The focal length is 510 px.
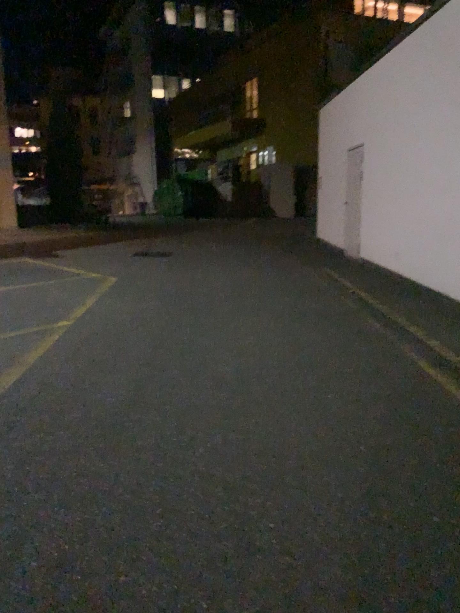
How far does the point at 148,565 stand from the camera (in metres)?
1.97

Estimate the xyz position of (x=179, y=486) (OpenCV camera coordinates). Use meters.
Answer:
(-0.24, 0.91, 2.49)

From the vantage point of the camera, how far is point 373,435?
9.94ft

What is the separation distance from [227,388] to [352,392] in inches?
35.1

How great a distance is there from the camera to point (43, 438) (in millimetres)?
2961

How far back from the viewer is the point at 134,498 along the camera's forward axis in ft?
7.85

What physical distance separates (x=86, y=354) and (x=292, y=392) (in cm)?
186

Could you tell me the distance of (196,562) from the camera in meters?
1.99

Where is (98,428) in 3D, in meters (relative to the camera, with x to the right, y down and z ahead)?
(-0.79, 0.77, 3.08)

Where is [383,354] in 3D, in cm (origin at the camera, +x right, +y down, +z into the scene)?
(135, 48, 447)

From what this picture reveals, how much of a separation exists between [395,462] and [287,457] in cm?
57

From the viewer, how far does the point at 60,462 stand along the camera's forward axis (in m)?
2.71

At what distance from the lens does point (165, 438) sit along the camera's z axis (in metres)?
2.97

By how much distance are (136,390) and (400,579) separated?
223cm

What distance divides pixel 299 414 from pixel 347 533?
1178 mm

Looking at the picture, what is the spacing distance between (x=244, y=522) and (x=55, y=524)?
816 millimetres

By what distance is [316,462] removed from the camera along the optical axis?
2.73 m

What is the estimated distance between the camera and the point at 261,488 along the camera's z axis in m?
2.48
